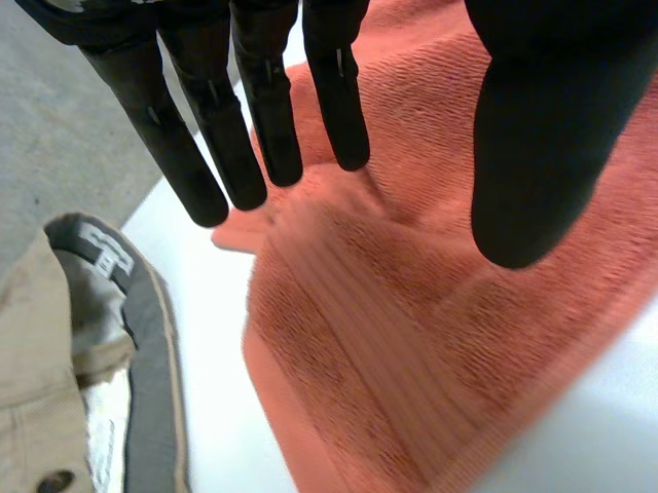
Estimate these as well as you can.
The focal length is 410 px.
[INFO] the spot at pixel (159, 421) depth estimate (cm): 23.4
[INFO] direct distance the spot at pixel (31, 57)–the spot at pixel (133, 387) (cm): 45.3
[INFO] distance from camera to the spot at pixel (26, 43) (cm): 48.1
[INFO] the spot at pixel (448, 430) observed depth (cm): 14.0
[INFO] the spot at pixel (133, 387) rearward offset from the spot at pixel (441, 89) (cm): 8.6
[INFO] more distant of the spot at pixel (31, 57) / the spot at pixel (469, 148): spot at pixel (31, 57)
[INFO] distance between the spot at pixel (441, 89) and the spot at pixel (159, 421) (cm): 23.5
